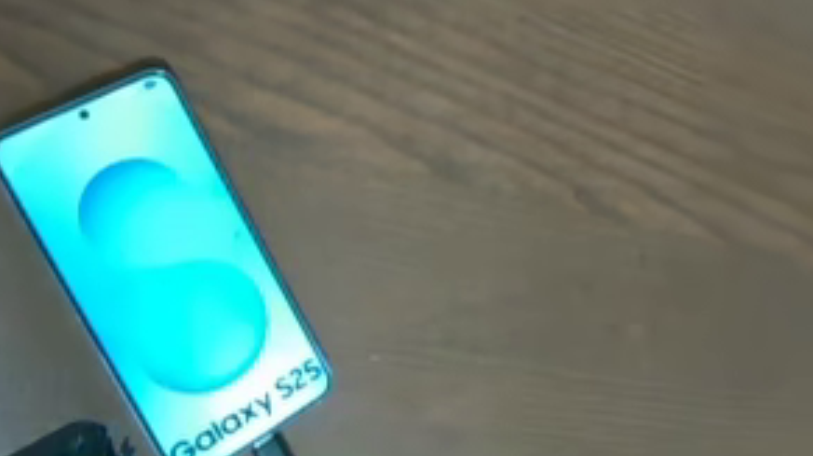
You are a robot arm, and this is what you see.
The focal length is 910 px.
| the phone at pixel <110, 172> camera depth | 33.2 cm |
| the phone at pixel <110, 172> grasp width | 6.8 cm |
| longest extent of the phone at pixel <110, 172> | 14.5 cm |
